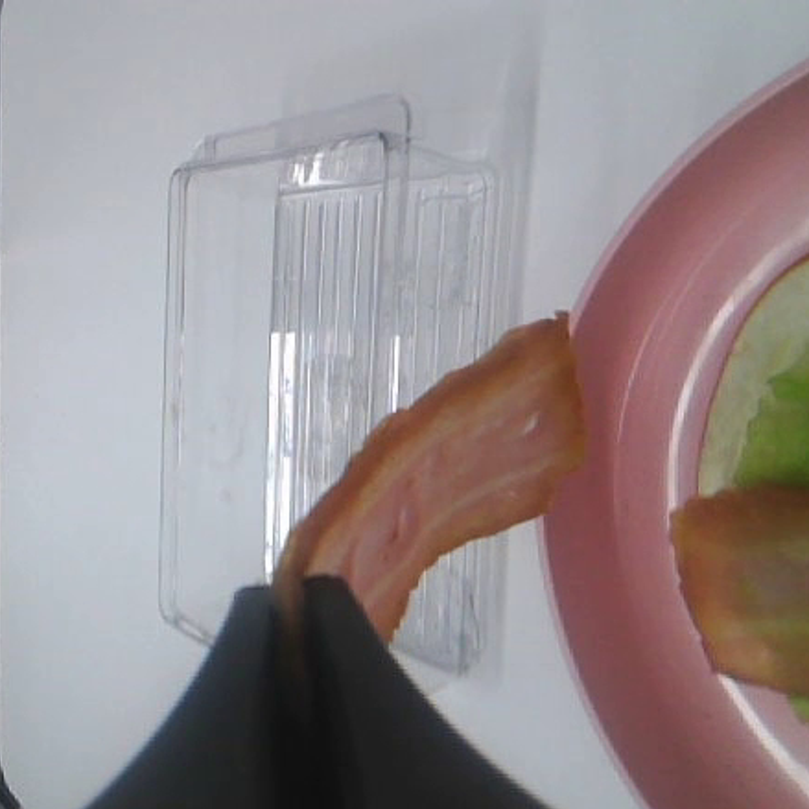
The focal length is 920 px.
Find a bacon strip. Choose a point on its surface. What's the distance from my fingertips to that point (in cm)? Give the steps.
Where the fingertips would meet: pixel (276, 648), depth ≈ 12.0 cm
Bacon strip: pixel (767, 557), depth ≈ 19.8 cm
Ahead = object depth - fingertip depth = 19.8 - 12.0 = 7.8 cm
Right of the fingertips ≈ 10.5 cm
Down from the fingertips ≈ 0.0 cm
Total distance = sqrt(ahead^2 + right^2 + down^2) = sqrt(7.8^2 + 10.5^2 + 0.0^2) = 13.1 cm
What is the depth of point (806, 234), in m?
0.214
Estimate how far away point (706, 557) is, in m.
0.207
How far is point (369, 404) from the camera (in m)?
0.348
